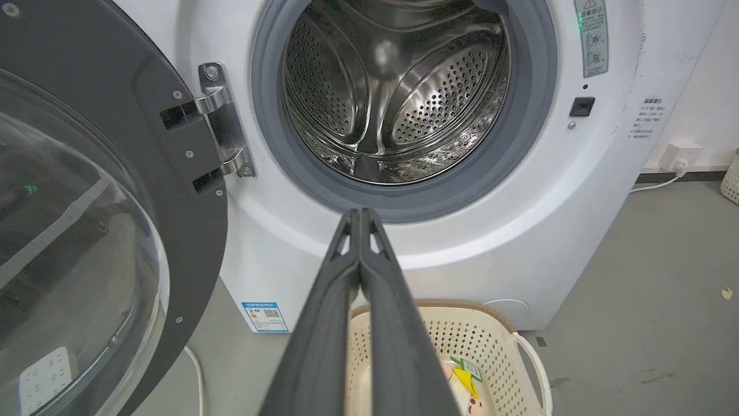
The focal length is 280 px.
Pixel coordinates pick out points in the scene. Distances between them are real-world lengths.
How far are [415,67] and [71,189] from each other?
64.2 centimetres

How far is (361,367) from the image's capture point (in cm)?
53.0

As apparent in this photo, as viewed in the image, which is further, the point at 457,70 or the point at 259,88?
the point at 457,70

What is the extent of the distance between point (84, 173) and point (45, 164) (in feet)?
0.080

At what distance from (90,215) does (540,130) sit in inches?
18.63

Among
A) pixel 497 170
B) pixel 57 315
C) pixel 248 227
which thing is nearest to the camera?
pixel 57 315

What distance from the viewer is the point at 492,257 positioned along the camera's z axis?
0.432 meters

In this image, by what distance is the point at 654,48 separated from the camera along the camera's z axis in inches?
10.07

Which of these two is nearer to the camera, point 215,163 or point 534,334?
point 215,163

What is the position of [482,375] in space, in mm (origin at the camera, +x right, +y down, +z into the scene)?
(212, 315, 499)

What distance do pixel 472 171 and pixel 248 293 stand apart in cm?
43.2

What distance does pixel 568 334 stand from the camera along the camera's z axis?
57.6cm

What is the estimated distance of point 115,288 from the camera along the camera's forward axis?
27.6 centimetres

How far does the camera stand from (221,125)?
336 millimetres

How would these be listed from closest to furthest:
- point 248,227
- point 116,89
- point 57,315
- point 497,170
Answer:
point 116,89
point 57,315
point 497,170
point 248,227

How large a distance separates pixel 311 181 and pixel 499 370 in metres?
0.439

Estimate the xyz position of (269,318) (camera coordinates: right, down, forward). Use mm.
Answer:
(-189, 234, 559)

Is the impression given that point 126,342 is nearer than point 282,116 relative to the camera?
Yes

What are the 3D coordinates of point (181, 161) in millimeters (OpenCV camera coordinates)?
(-183, -40, 280)

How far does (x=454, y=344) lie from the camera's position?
1.745ft

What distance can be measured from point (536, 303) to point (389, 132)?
19.73 inches

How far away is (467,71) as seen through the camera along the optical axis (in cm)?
65.4

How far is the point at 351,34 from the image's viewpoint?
62.5 cm
